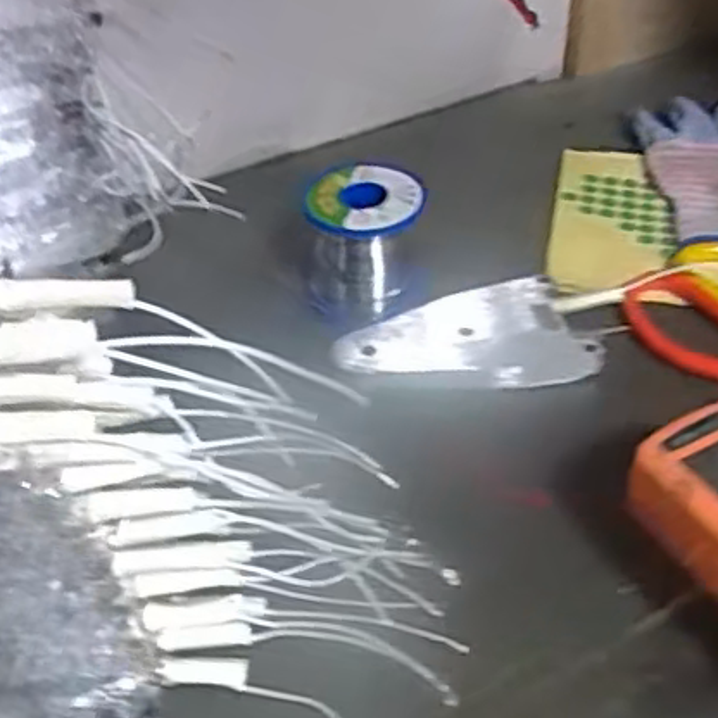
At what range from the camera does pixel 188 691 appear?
14.03 inches

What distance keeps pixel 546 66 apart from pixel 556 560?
46.2 centimetres

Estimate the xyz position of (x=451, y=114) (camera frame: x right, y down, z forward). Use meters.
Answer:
(0.065, -0.172, 0.687)

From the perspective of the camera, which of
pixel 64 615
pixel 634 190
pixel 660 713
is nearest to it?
pixel 64 615

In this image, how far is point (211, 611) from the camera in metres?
0.354

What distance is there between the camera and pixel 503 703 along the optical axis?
35.4 cm

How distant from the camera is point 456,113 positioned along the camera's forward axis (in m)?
0.689

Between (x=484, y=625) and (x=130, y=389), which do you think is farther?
(x=484, y=625)

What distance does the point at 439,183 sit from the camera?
24.05 inches

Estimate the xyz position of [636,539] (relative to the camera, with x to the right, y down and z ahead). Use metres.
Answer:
(0.115, 0.075, 0.401)

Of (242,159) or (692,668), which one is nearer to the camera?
(692,668)

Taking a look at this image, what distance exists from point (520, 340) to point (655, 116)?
0.242 meters

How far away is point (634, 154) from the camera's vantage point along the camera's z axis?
63.3cm

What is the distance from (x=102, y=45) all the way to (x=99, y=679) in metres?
0.374

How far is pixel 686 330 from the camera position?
20.33 inches

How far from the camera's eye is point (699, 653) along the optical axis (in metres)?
0.368

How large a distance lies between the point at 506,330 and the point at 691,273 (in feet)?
0.361

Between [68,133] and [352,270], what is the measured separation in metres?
0.164

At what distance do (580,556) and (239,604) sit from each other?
143 mm

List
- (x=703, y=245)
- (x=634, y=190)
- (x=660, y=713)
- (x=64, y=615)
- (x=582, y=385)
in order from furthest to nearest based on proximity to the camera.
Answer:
1. (x=634, y=190)
2. (x=703, y=245)
3. (x=582, y=385)
4. (x=660, y=713)
5. (x=64, y=615)

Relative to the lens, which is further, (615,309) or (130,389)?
(615,309)

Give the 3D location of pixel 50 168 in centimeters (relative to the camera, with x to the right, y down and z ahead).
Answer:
(-15.8, -9.8, 49.6)

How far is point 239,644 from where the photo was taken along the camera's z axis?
14.10 inches
